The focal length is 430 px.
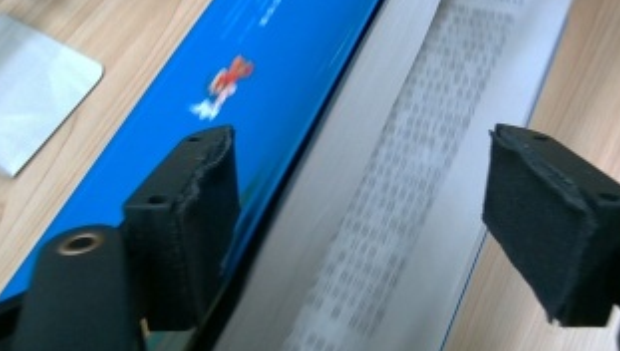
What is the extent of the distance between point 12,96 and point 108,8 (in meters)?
0.084

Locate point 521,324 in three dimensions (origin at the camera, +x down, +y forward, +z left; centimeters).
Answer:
(5.6, 15.8, -7.9)

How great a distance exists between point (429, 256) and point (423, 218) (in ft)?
0.054

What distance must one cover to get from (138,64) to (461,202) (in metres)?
0.208

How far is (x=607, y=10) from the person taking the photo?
0.651ft

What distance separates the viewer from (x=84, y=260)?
0.227ft

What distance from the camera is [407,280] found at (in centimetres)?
17.7

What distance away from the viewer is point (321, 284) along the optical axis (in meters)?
0.186

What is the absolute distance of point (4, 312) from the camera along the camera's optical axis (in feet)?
0.228

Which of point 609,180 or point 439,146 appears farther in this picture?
point 439,146

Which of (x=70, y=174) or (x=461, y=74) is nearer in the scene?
(x=461, y=74)

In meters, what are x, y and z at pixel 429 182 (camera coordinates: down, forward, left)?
(0.003, 0.190, -0.053)

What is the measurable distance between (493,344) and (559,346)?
2.3cm

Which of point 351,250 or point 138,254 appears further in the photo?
point 351,250

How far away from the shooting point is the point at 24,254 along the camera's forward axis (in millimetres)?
235

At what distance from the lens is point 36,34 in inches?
12.16

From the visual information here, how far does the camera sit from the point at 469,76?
20.5 cm
